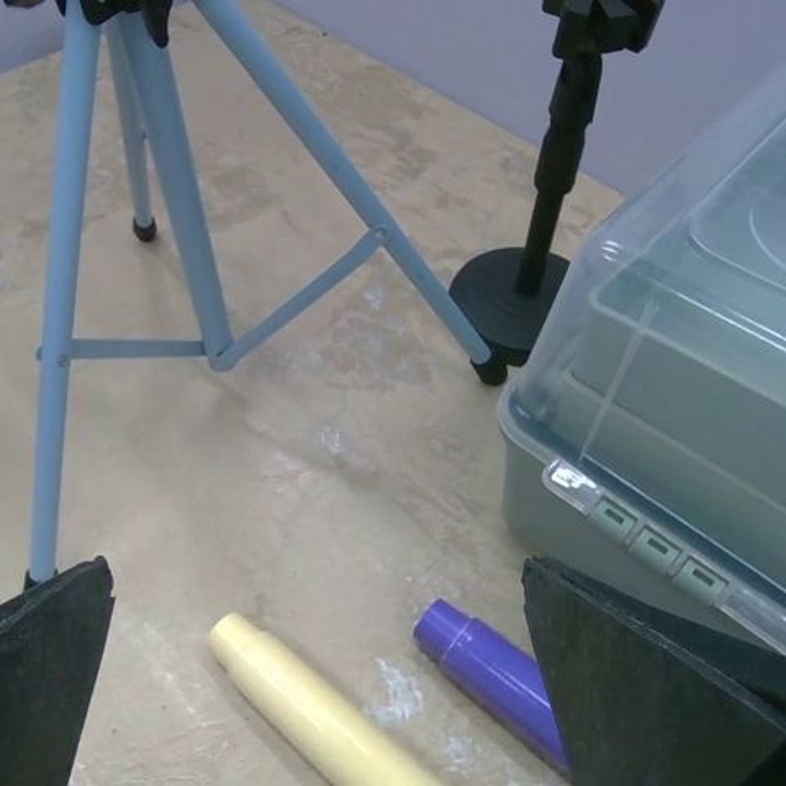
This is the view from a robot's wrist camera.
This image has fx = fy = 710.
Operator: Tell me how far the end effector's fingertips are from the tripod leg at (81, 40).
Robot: approximately 234 millimetres
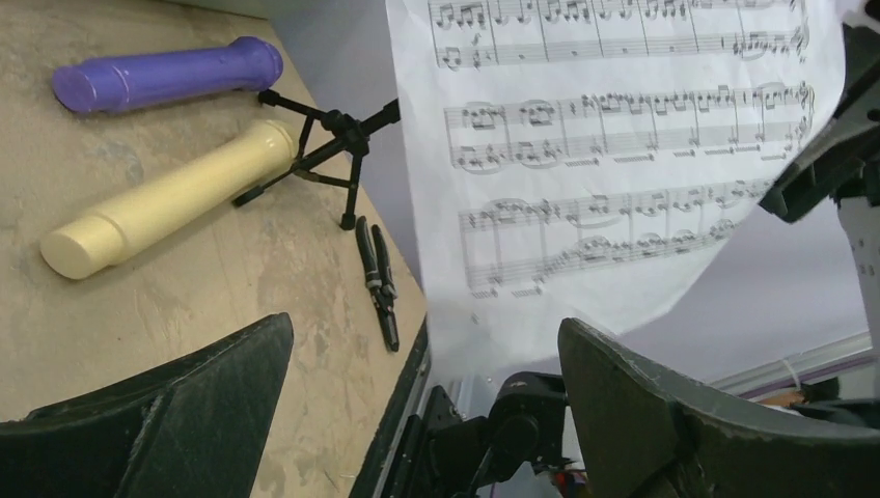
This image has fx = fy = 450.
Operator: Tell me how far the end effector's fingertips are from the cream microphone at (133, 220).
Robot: approximately 181 millimetres
